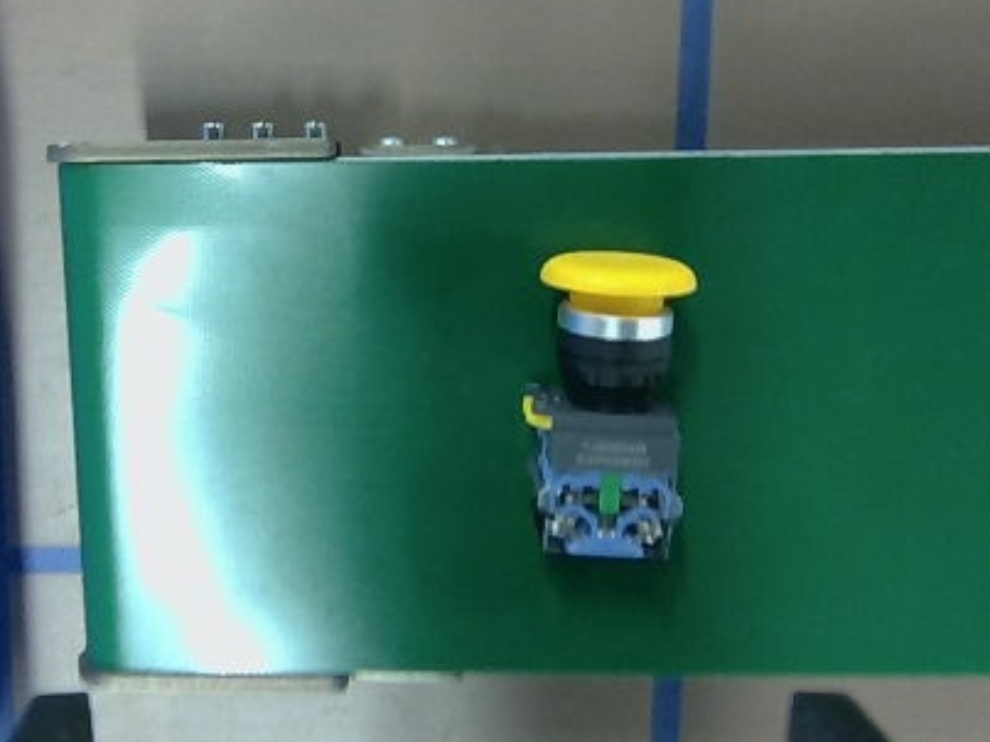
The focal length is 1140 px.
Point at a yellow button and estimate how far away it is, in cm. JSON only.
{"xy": [620, 283], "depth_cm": 30.3}
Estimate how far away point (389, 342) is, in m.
0.320
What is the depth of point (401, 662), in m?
0.330
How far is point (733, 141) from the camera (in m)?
0.373
